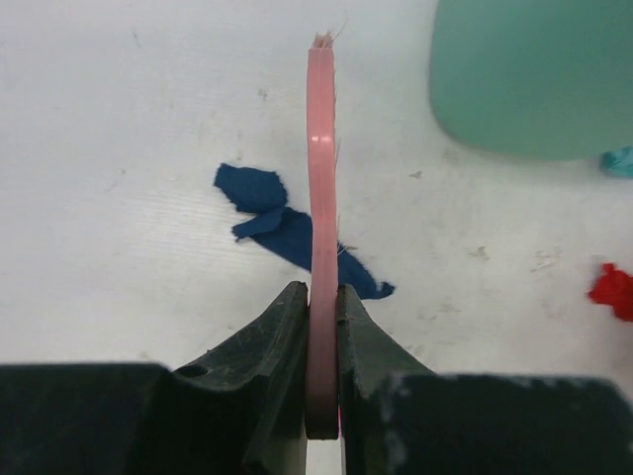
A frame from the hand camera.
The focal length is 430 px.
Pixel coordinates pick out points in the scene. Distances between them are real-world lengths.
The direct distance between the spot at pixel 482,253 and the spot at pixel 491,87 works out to 16.5 centimetres.
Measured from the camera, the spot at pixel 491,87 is 28.5 centimetres away.
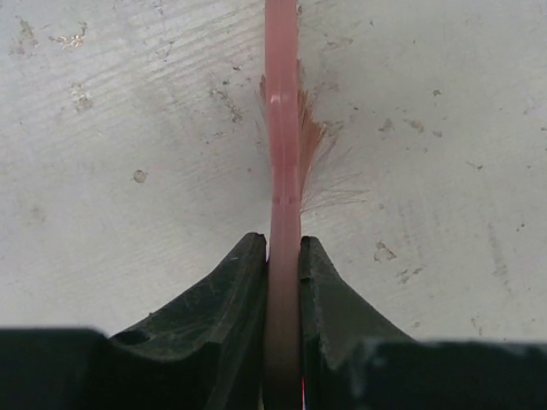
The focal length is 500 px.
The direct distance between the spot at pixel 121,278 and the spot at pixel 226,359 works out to 22.2 centimetres.
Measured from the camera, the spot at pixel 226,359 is 7.7 centimetres away.
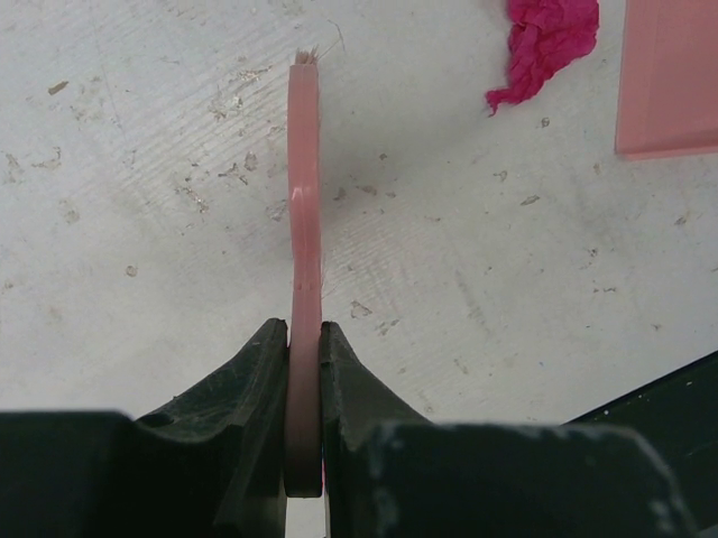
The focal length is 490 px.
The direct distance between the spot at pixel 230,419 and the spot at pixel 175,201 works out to 23.1 centimetres.
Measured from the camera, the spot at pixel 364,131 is 27.8 centimetres away.
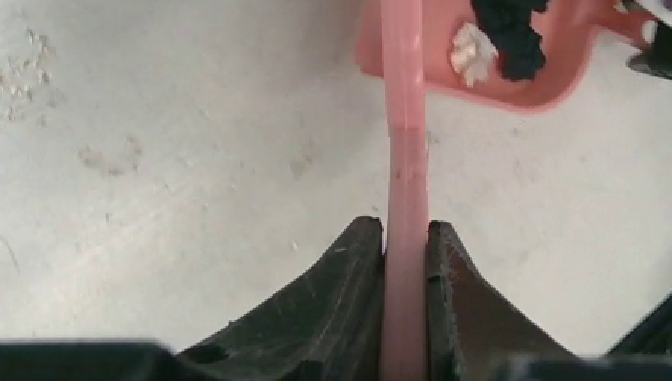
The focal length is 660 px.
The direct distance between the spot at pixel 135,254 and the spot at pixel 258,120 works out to 8.4 centimetres.
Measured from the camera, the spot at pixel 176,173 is 31.9 centimetres away.
